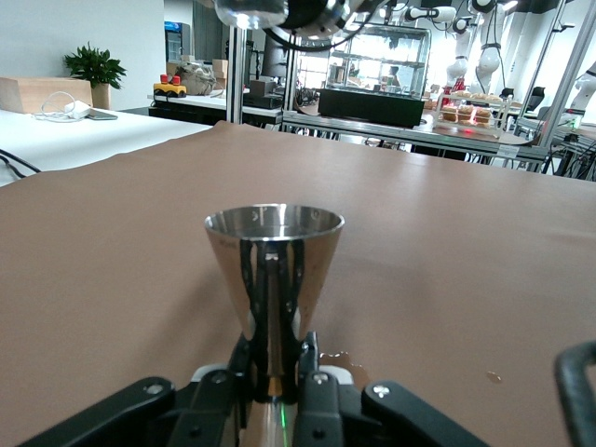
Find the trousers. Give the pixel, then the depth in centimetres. not found
